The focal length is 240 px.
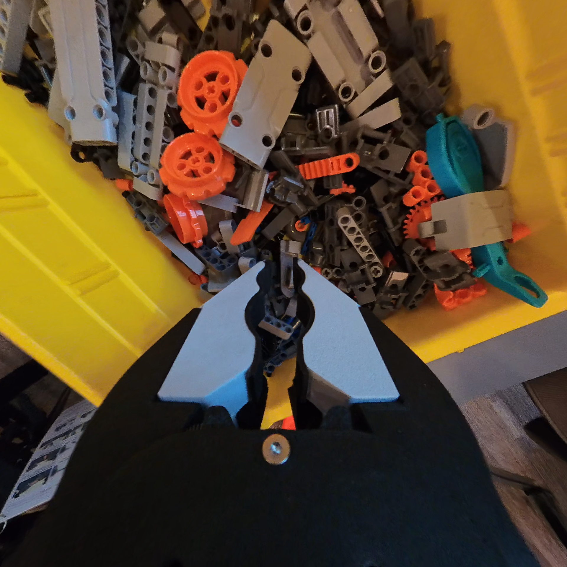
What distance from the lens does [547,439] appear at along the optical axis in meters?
0.495

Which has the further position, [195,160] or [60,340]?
[195,160]

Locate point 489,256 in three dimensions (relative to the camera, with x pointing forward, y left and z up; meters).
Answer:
(0.116, -0.100, 0.013)

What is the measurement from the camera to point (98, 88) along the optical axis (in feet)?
0.365

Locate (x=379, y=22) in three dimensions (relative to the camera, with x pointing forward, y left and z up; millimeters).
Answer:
(108, -43, 118)

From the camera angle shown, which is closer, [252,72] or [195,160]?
[252,72]

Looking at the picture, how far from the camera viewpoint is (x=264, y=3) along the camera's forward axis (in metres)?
0.116

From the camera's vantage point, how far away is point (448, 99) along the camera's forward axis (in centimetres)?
11.5

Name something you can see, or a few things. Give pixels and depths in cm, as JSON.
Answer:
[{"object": "yellow bin", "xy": [76, 260], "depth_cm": 12.0}]

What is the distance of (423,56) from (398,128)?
0.088ft

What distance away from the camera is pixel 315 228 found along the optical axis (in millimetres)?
157

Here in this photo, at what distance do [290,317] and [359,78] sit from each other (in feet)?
0.477

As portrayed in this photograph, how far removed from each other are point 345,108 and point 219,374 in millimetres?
137

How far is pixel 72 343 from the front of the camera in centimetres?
10.4

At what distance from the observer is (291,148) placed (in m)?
0.116

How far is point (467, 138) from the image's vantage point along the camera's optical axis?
0.363 feet

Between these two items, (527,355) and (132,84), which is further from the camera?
(527,355)

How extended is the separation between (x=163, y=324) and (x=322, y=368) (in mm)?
109
